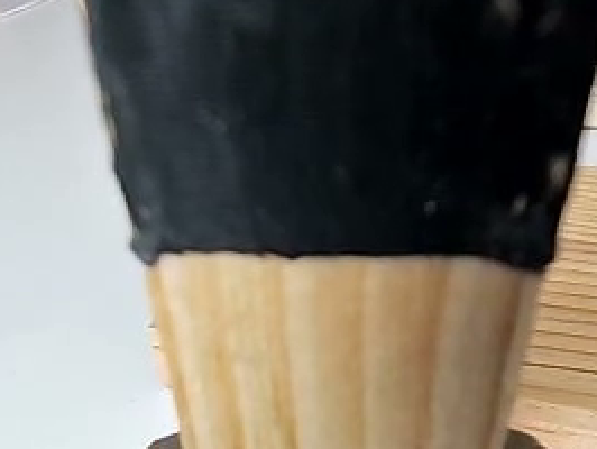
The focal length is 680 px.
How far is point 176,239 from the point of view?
0.178ft

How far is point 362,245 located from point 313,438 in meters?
0.018

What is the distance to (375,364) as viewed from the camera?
0.054 m

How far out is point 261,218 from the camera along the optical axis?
53 mm

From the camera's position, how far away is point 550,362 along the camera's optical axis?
168mm

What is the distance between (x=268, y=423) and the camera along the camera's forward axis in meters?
0.057

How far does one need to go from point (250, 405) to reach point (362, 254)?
1.7 cm

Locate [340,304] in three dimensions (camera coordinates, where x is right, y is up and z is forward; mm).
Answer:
(3, -6, 54)

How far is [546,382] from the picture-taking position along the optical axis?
16.1 cm

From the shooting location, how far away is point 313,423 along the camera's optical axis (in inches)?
2.21

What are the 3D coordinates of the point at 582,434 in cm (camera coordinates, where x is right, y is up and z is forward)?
(6.9, -5.0, 15.5)

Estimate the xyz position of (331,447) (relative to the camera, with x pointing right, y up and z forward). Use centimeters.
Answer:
(0.3, -1.9, 5.6)

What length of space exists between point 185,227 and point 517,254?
2.5 cm

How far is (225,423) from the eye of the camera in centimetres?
5.8

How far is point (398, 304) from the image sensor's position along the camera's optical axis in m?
0.053
